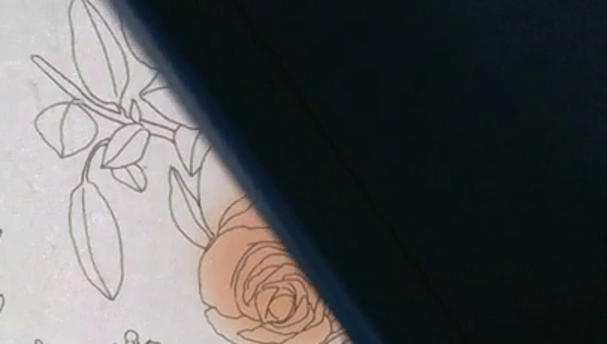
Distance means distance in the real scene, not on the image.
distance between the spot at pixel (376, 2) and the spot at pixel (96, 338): 7 centimetres
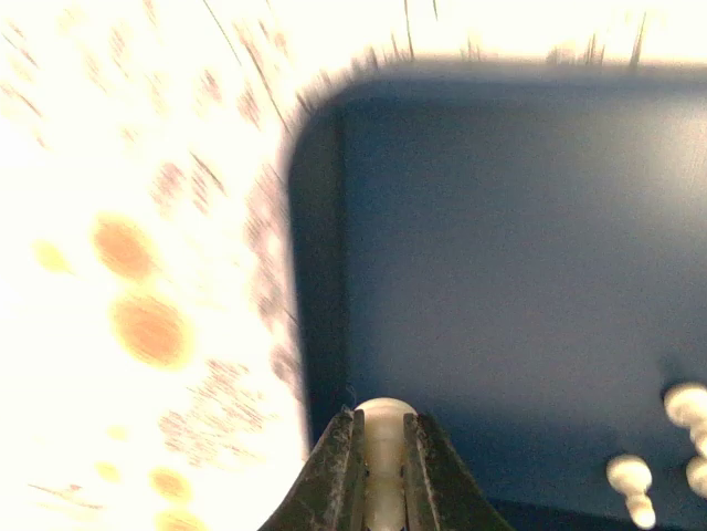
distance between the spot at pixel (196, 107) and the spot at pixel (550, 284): 13 centimetres
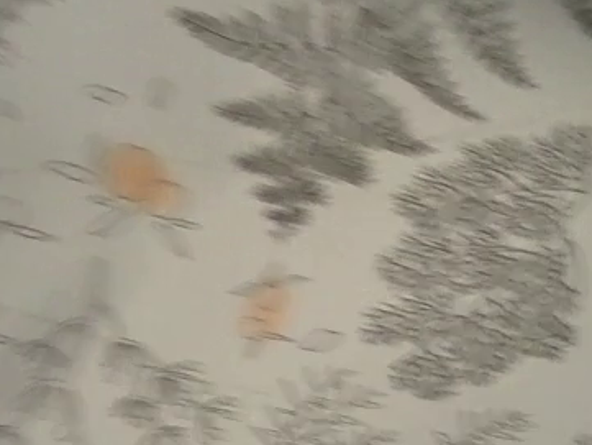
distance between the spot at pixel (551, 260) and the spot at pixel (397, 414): 5 centimetres
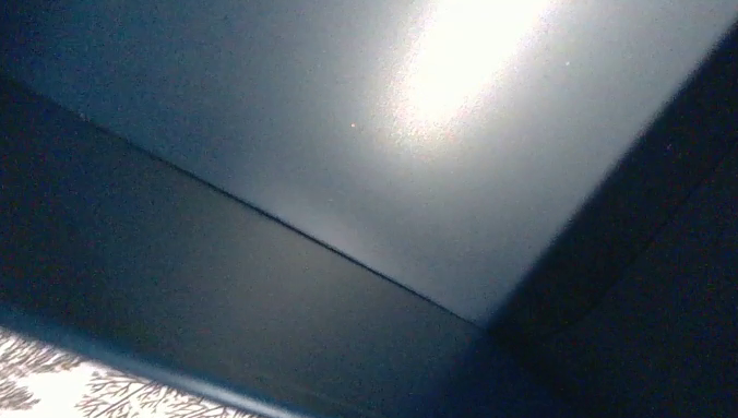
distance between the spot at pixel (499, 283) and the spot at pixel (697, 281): 4 centimetres
